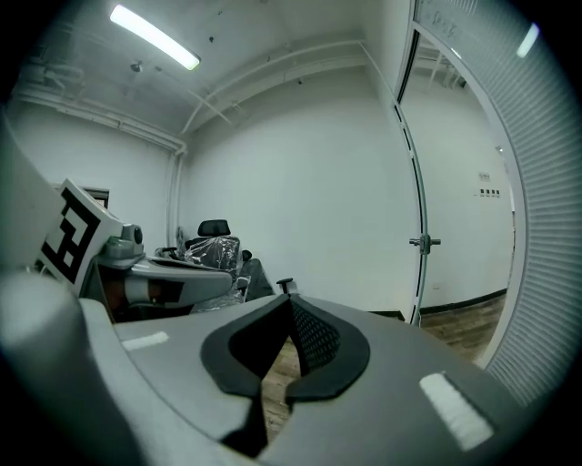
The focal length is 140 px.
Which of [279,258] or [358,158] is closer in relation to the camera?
[358,158]

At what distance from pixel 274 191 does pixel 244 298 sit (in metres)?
1.17

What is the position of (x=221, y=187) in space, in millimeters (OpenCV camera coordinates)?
(-1056, -654, 1885)

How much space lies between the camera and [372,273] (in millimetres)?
1201

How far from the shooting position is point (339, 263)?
52.17 inches

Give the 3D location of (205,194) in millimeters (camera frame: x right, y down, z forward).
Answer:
(-1436, -600, 2020)

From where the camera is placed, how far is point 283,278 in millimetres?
1561

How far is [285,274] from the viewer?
154.8 centimetres

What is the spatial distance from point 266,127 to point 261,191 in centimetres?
91.5

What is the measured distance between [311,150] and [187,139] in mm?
2603

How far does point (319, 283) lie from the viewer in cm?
140.7

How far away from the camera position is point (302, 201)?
145.1 centimetres

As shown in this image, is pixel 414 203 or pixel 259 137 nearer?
pixel 414 203

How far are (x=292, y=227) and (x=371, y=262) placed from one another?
0.89 metres

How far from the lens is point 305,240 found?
145.1cm

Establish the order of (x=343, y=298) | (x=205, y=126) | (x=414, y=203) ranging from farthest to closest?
(x=205, y=126), (x=343, y=298), (x=414, y=203)

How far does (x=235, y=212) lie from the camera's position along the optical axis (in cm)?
178.7

